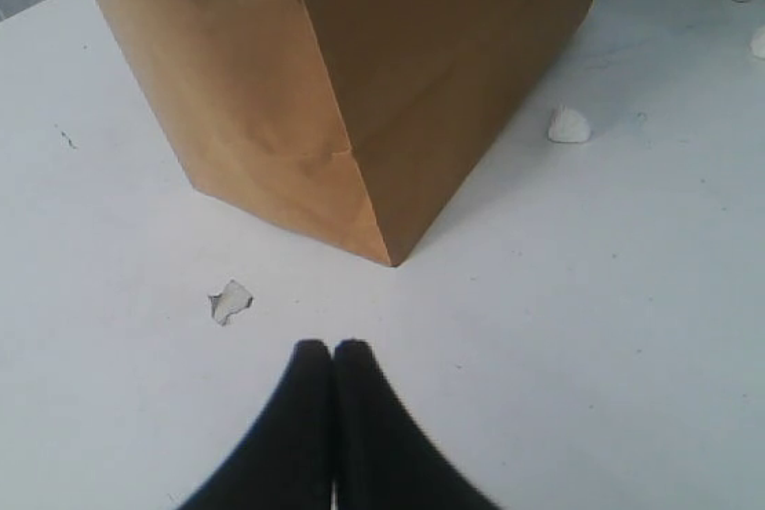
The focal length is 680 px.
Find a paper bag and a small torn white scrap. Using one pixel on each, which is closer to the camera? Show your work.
Paper bag: at (331, 61), depth ~ 23.8 cm
Small torn white scrap: at (236, 298), depth ~ 31.7 cm
Compare the depths: 23.8 < 31.7
Answer: paper bag
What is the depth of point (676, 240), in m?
0.281
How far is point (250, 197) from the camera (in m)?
0.337
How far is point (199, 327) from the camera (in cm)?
31.0
